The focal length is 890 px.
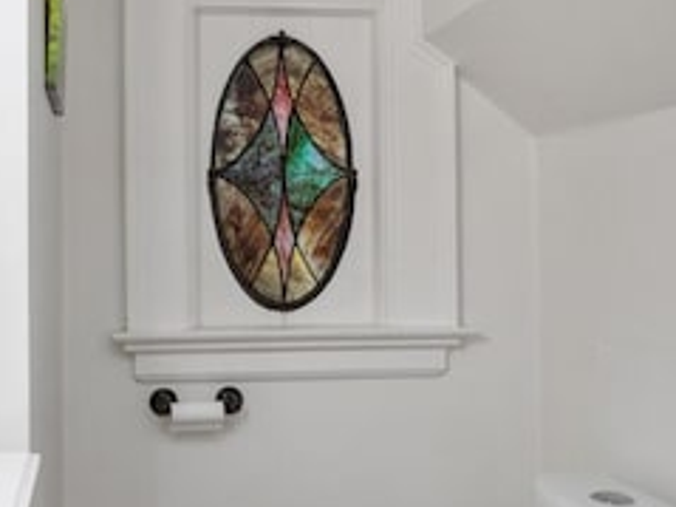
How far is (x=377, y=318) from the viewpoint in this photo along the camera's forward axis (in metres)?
2.34

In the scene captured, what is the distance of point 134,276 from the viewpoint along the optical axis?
214 centimetres

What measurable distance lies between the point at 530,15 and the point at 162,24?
2.78 feet

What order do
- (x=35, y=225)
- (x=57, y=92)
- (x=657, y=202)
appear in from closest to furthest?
(x=35, y=225)
(x=57, y=92)
(x=657, y=202)

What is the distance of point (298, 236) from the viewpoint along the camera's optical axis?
2.29 meters

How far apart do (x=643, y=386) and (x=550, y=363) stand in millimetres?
385

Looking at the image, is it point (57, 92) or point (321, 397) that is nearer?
point (57, 92)

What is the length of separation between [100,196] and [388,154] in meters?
0.75

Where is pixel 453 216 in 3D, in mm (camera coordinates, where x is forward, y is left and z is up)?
(2378, -278, 95)

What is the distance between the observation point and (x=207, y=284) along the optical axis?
2.22m

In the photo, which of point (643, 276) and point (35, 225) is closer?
point (35, 225)

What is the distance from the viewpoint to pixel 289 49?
89.9 inches

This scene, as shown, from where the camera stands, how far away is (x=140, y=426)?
7.06ft

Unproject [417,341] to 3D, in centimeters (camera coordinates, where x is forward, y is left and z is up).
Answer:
(234, -18, -22)

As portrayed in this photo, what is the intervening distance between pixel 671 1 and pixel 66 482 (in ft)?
5.32

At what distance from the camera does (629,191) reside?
2.07 meters

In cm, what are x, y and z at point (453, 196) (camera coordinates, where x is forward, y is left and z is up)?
(238, -28, 15)

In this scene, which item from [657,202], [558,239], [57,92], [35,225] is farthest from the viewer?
[558,239]

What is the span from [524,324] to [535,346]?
64mm

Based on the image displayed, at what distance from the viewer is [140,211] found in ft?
7.07

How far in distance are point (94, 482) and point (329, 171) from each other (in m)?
0.98

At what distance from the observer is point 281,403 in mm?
2257

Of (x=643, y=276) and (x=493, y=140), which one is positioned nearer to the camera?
(x=643, y=276)
